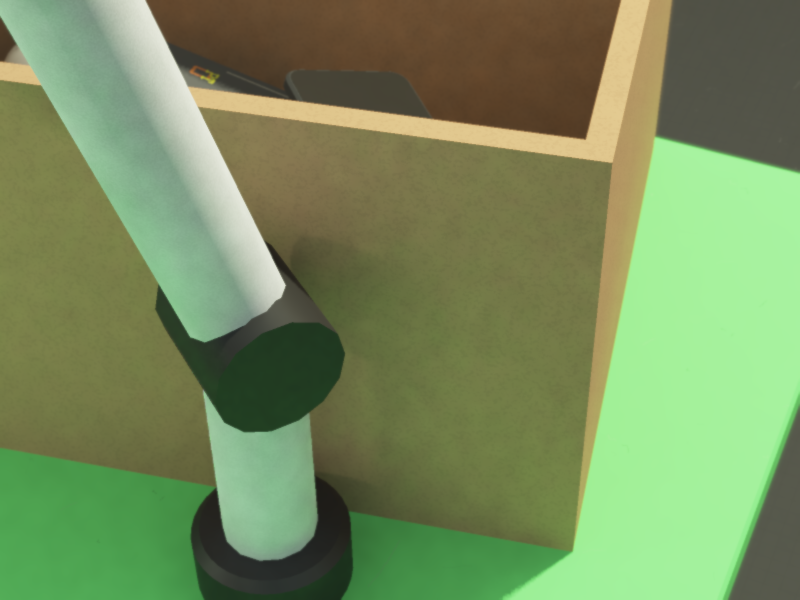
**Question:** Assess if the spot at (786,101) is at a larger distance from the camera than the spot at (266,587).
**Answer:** yes

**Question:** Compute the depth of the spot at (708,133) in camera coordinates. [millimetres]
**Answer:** around 2465 millimetres

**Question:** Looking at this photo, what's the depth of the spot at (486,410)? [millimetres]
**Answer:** around 643 millimetres

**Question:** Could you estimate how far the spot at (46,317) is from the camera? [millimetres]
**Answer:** around 670 millimetres

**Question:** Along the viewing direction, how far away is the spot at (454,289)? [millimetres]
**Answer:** around 601 millimetres

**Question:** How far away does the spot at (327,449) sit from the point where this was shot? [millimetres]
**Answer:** around 685 millimetres

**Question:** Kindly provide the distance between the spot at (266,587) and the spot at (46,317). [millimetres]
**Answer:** around 151 millimetres

